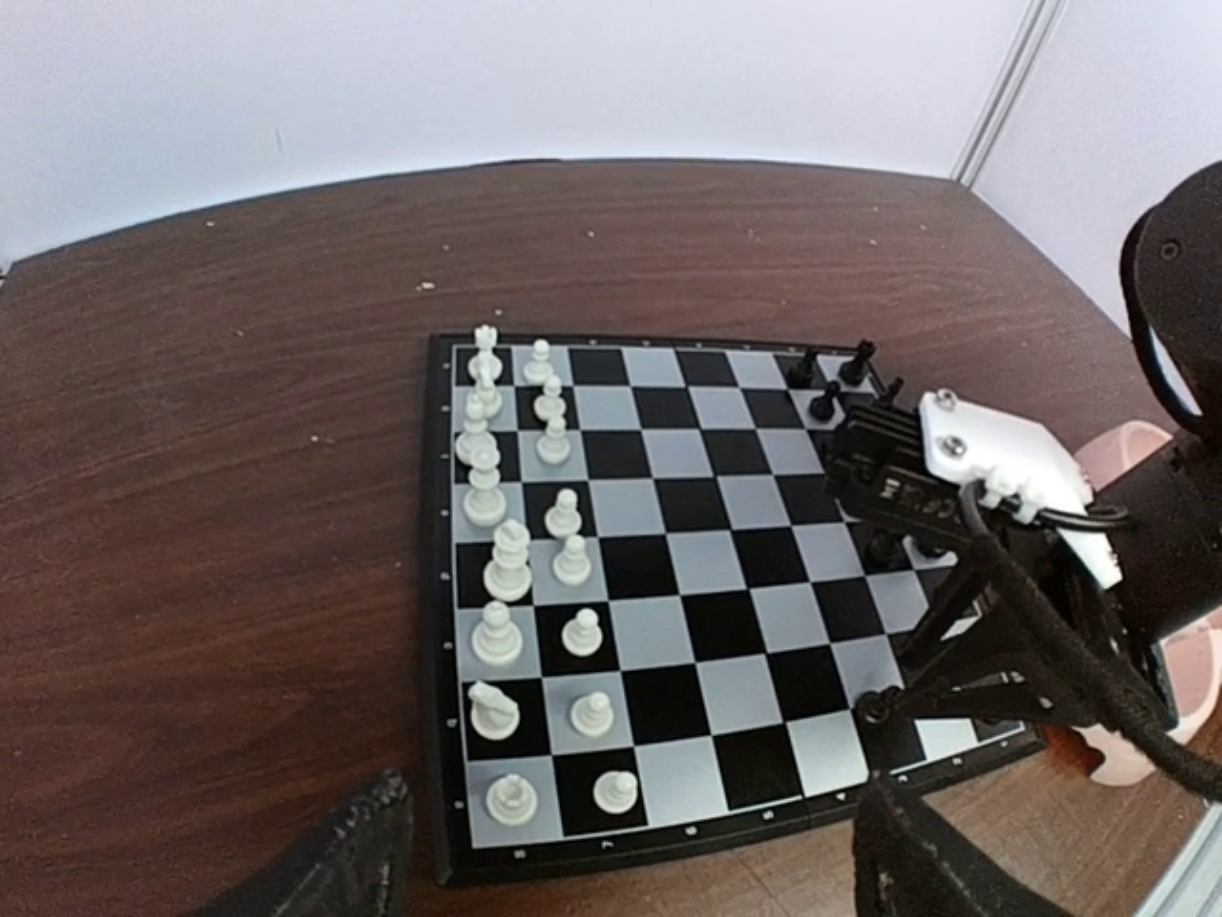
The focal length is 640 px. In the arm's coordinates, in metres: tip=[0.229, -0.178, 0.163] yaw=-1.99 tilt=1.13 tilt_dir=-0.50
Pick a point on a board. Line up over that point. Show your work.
Board: pixel (745, 610)
Going straight down, the gripper lands at: (565, 872)
Error right in the picture ≈ 0.073 m
Error up in the picture ≈ 0.112 m
Picture right, in the arm's axes = (cos(yaw), sin(yaw)) = (cos(-1.99), sin(-1.99)) = (-0.407, -0.913)
Picture up, in the arm's axes = (-sin(yaw), cos(yaw)) = (0.913, -0.407)
Move = error right × picture right + error up × picture up = 0.073 × (-0.407, -0.913) + 0.112 × (0.913, -0.407) = (0.073, -0.112) m
Target = tip + move = (0.229, -0.178) + (0.073, -0.112) = (0.302, -0.290) m
Distance to move = √(0.073² + (-0.112)²) = 0.134 m
Already lined up (within 0.02 m)? 0.134 ≥ 0.02, so no
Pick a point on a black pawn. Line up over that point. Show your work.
Black pawn: pixel (821, 405)
Going straight down, the gripper lands at: (565, 872)
Error right in the picture ≈ 0.132 m
Error up in the picture ≈ 0.243 m
Picture right, in the arm's axes = (cos(yaw), sin(yaw)) = (cos(-1.99), sin(-1.99)) = (-0.407, -0.913)
Picture up, in the arm's axes = (-sin(yaw), cos(yaw)) = (0.913, -0.407)
Move = error right × picture right + error up × picture up = 0.132 × (-0.407, -0.913) + 0.243 × (0.913, -0.407) = (0.168, -0.219) m
Target = tip + move = (0.229, -0.178) + (0.168, -0.219) = (0.397, -0.397) m
Distance to move = √(0.168² + (-0.219)²) = 0.276 m
Already lined up (within 0.02 m)? 0.276 ≥ 0.02, so no
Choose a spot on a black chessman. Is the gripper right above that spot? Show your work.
Black chessman: pixel (854, 367)
Going straight down, the gripper lands at: (565, 872)
Error right in the picture ≈ 0.161 m
Error up in the picture ≈ 0.280 m
Picture right, in the arm's axes = (cos(yaw), sin(yaw)) = (cos(-1.99), sin(-1.99)) = (-0.407, -0.913)
Picture up, in the arm's axes = (-sin(yaw), cos(yaw)) = (0.913, -0.407)
Move = error right × picture right + error up × picture up = 0.161 × (-0.407, -0.913) + 0.280 × (0.913, -0.407) = (0.190, -0.261) m
Target = tip + move = (0.229, -0.178) + (0.190, -0.261) = (0.419, -0.439) m
Distance to move = √(0.190² + (-0.261)²) = 0.323 m
Lined up (within 0.02 m)? 0.323 ≥ 0.02, so no
